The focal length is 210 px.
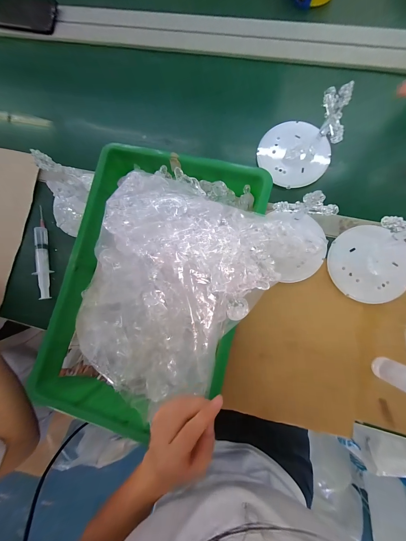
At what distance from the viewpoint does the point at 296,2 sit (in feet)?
1.40

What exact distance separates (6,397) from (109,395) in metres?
0.22

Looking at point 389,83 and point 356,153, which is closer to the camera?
point 389,83

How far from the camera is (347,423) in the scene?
333mm

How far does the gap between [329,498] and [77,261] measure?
1219 mm

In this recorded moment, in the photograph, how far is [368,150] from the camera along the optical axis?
487 mm

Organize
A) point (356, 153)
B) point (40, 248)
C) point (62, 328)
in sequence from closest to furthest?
1. point (62, 328)
2. point (40, 248)
3. point (356, 153)

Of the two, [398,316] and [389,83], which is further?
[389,83]

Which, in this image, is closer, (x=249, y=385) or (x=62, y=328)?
(x=62, y=328)

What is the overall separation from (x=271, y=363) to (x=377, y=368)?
0.16 metres

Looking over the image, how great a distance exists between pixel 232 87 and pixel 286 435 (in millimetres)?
832

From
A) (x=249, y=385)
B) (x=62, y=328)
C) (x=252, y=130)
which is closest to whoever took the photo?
(x=62, y=328)

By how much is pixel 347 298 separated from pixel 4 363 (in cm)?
64.0

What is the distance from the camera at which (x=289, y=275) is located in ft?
1.22

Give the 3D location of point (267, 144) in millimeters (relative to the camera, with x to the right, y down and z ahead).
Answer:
(124, -242, 402)

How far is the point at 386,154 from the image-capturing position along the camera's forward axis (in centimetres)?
47.0

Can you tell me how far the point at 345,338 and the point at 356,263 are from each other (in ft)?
0.42

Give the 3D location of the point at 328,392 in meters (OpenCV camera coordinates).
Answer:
(0.208, 0.202, 0.346)

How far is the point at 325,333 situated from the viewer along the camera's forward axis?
0.36 metres

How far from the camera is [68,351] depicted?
355 millimetres

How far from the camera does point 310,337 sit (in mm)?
368

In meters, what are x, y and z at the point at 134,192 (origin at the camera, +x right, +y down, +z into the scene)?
(-0.089, -0.101, 0.268)

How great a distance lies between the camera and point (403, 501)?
682mm
